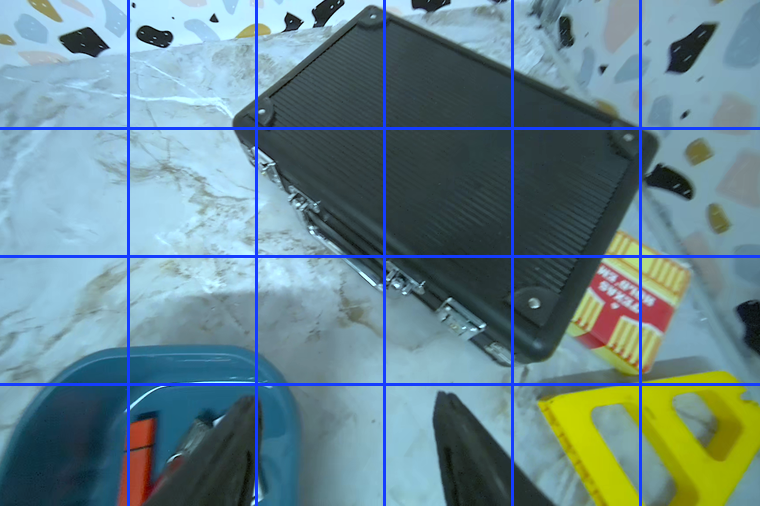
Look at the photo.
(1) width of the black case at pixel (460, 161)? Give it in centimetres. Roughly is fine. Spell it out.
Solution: Twenty-nine centimetres
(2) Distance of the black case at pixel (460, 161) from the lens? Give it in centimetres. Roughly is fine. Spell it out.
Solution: Twenty-three centimetres
